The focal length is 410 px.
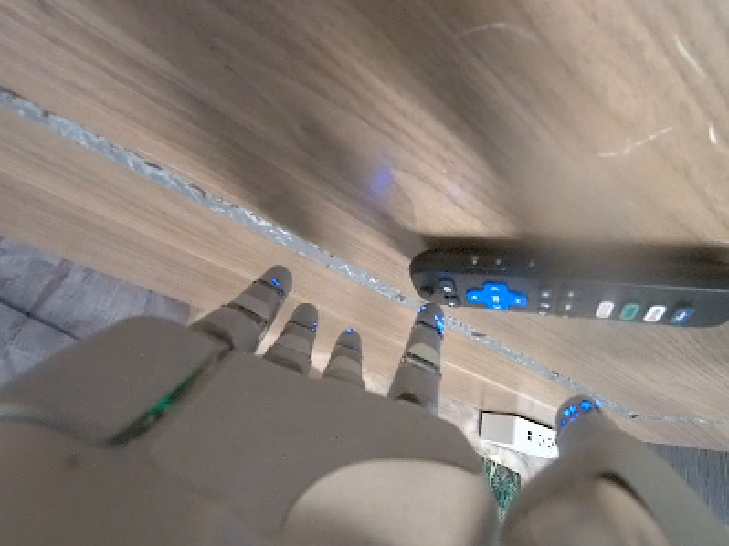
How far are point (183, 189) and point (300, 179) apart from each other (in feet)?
0.236

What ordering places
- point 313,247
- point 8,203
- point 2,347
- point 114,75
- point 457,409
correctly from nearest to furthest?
1. point 114,75
2. point 313,247
3. point 8,203
4. point 2,347
5. point 457,409

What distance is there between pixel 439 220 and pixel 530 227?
39 millimetres

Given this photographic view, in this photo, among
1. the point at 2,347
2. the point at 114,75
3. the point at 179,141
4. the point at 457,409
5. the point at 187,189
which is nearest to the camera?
the point at 114,75

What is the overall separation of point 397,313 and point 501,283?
0.456 ft

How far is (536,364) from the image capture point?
0.362m

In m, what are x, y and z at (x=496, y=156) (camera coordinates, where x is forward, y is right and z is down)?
(0.138, 0.045, -0.037)

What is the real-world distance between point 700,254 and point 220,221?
0.233 m

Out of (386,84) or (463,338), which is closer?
(386,84)

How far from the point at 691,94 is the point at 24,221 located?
1.318ft

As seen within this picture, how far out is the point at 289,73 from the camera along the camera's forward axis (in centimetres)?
12.8

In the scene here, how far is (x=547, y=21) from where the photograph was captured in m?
0.095

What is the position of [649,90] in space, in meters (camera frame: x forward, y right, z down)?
(0.104, 0.074, -0.044)

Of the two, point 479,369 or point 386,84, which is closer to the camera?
point 386,84

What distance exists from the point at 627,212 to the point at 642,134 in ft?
0.131

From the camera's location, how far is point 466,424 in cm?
66.8

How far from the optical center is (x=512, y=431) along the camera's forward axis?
0.647 metres

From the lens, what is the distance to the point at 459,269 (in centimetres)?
18.7

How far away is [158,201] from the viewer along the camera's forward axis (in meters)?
0.232

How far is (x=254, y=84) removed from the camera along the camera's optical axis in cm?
13.6

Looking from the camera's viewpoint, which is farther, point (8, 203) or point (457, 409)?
point (457, 409)

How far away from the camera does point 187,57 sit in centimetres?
13.3

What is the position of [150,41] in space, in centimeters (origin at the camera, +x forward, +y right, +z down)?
(13.0, -6.5, -6.6)
